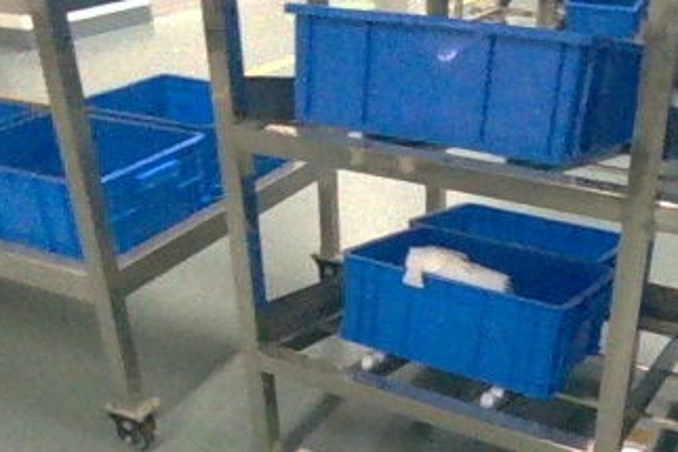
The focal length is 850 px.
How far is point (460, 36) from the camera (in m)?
1.165
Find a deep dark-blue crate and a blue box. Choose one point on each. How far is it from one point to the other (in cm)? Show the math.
Deep dark-blue crate: pixel (5, 183), depth ≈ 157.6 cm
Blue box: pixel (441, 80), depth ≈ 120.2 cm
Offset across the image ≈ 81.8 cm
Depth offset = 157.6 - 120.2 = 37.4 cm
Distance = √(offset across the image² + depth offset²) = √(81.8² + 37.4²) = 89.9 cm
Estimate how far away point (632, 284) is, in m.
1.125
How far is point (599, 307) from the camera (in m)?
1.488
